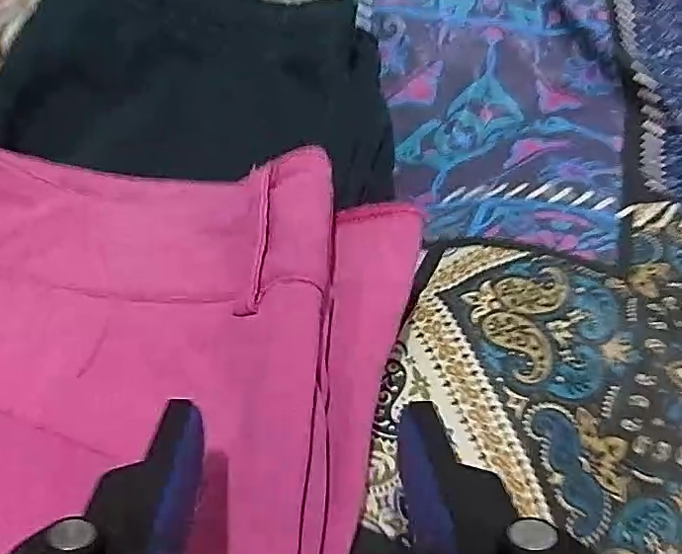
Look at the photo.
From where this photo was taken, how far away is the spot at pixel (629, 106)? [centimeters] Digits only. 33.9
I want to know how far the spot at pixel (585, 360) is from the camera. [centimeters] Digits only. 19.9
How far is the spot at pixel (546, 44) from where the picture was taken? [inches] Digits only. 15.0
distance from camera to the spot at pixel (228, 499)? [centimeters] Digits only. 13.6
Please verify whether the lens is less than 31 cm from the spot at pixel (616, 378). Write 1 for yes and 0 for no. 1
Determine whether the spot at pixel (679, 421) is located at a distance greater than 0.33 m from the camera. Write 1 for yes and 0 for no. 0
